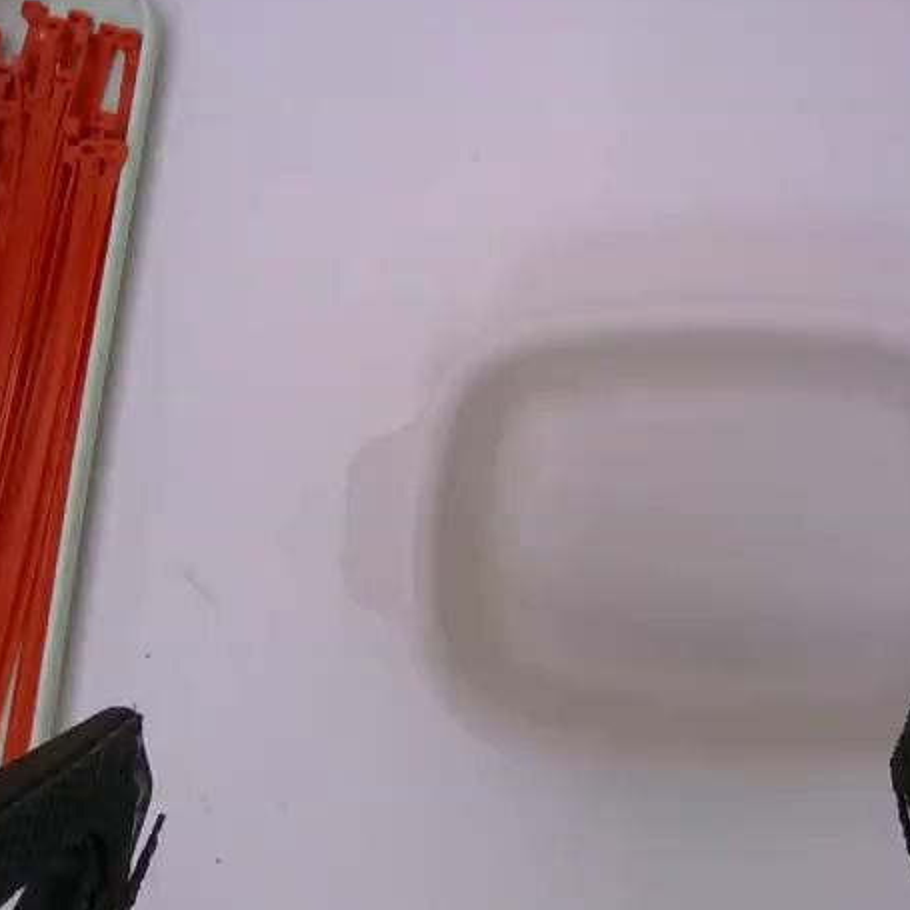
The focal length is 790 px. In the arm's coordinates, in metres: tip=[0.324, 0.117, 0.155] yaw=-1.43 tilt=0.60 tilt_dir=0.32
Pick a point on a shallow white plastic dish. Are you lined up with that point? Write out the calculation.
Shallow white plastic dish: at (709, 529)
Spot straight below the gripper: (597, 629)
Error right in the picture ~ 0.040 m
Error up in the picture ~ 0.035 m
Picture right, in the arm's axes = (cos(yaw), sin(yaw)) = (cos(-1.43), sin(-1.43)) = (0.140, -0.990)
Picture up, in the arm's axes = (-sin(yaw), cos(yaw)) = (0.990, 0.140)
Move = error right * picture right + error up * picture up = 0.040 * (0.140, -0.990) + 0.035 * (0.990, 0.140) = (0.040, -0.035) m
Target = tip + move = (0.324, 0.117) + (0.040, -0.035) = (0.364, 0.082) m
Distance to move = sqrt(0.040**2 + (-0.035)**2) = 0.053 m
Lined up (within 0.02 m)? 0.053 >= 0.02, so no
